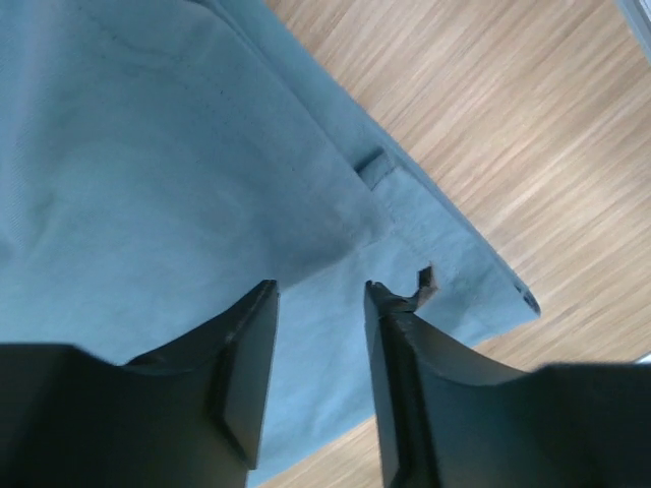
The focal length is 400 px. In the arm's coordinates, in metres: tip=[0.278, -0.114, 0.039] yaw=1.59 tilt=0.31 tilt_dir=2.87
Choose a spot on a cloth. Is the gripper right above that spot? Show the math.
Cloth: pixel (186, 162)
Where the gripper would land: (315, 257)
Error right in the picture ≈ -0.046 m
Error up in the picture ≈ 0.043 m
Picture right, in the arm's axes = (cos(yaw), sin(yaw)) = (cos(1.59), sin(1.59)) = (-0.019, 1.000)
Picture up, in the arm's axes = (-sin(yaw), cos(yaw)) = (-1.000, -0.019)
Move = error right * picture right + error up * picture up = -0.046 * (-0.019, 1.000) + 0.043 * (-1.000, -0.019) = (-0.042, -0.047) m
New position = tip + move = (0.278, -0.114) + (-0.042, -0.047) = (0.236, -0.161) m
Distance to move = sqrt((-0.042)^2 + (-0.047)^2) = 0.063 m
Lined up (within 0.02 m)? 0.063 >= 0.02, so no
